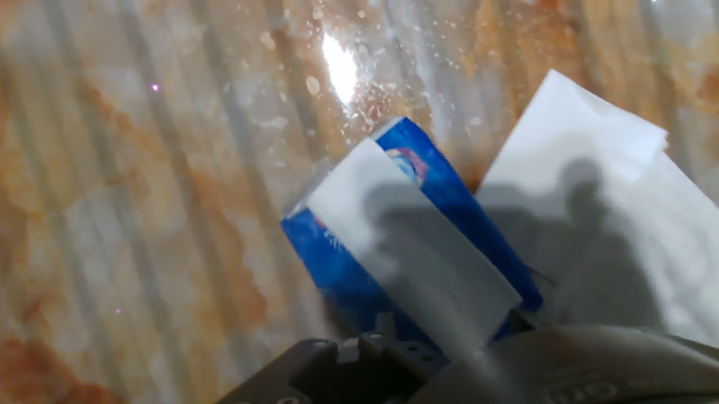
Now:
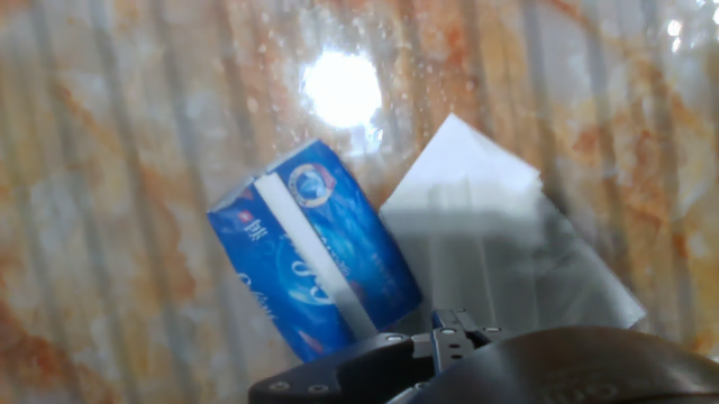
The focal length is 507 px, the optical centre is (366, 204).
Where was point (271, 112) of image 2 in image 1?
[334, 91]
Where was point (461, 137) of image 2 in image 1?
[565, 96]
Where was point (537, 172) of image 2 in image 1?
[664, 131]
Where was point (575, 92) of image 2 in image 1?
[695, 28]
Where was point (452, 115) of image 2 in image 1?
[552, 69]
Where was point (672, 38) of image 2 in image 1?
out of view
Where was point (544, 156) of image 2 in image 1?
[663, 109]
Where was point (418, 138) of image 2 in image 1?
[512, 103]
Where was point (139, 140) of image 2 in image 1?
[186, 142]
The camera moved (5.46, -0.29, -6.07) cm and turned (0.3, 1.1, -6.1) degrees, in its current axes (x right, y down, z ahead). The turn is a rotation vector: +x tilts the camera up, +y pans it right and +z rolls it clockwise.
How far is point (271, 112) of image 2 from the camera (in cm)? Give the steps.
Match in image 1: (334, 91)
Lens distortion: small
Corrected for the turn = (334, 91) rotated by (-0.3, -1.1, 6.1) degrees = (336, 90)
Parallax in x = 336 - 271 = 65 px
Pixels from centre = 336 - 366 = -30 px
Depth = (focal length * move right - pixels from centre * move ahead) / parallax = (507 * 5.46 - (-30) * (-6.07)) / 65 = (2768.22 - 182.1) / 65 = 2586.12 / 65 = 39.8 cm
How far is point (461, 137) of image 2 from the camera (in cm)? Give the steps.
Match in image 1: (565, 96)
Lens distortion: small
Corrected for the turn = (565, 96) rotated by (-0.3, -1.1, 6.1) degrees = (564, 121)
Parallax in x = 564 - 461 = 103 px
Pixels from centre = 564 - 366 = 198 px
Depth = (focal length * move right - pixels from centre * move ahead) / parallax = (507 * 5.46 - 198 * (-6.07)) / 103 = (2768.22 - (-1201.86)) / 103 = 3970.08 / 103 = 38.5 cm
